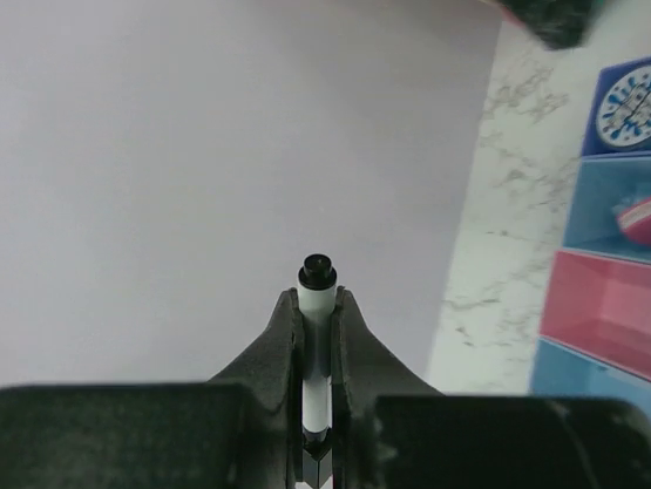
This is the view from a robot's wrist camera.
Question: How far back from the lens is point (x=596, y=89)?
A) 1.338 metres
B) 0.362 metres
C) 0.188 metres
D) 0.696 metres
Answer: B

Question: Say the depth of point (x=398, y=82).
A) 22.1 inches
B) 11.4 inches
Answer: A

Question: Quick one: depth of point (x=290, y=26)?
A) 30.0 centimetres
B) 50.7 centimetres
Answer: B

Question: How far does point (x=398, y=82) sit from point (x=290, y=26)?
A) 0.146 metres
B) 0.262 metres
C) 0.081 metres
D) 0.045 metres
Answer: A

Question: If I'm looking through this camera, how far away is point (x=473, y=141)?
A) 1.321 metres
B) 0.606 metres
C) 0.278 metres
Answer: B

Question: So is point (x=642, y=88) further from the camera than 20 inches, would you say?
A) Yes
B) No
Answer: B

